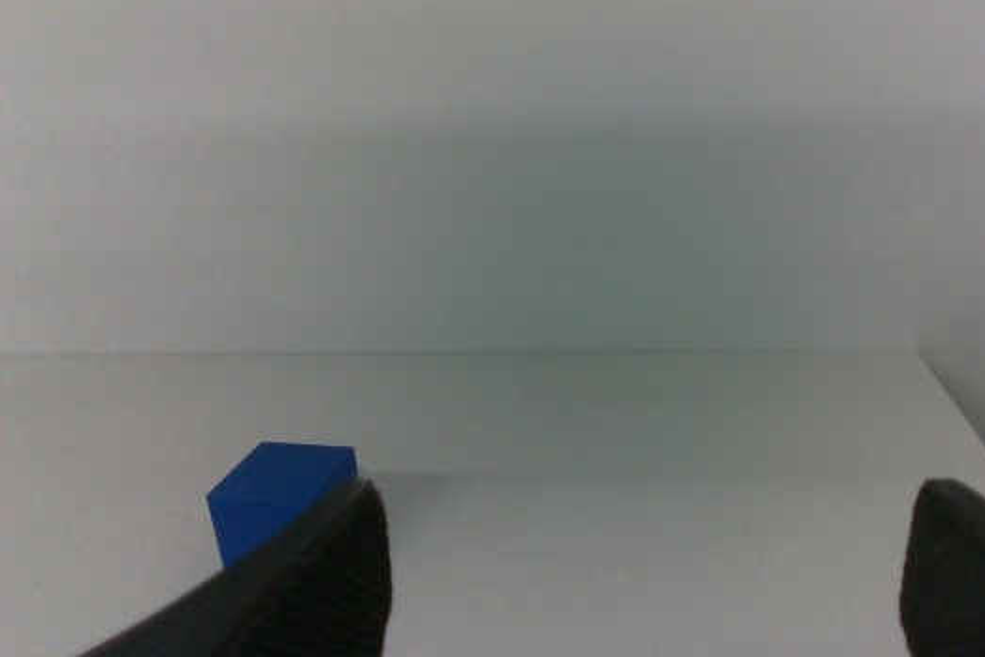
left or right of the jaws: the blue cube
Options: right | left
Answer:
left
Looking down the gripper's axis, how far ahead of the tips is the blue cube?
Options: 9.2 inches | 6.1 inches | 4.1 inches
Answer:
9.2 inches
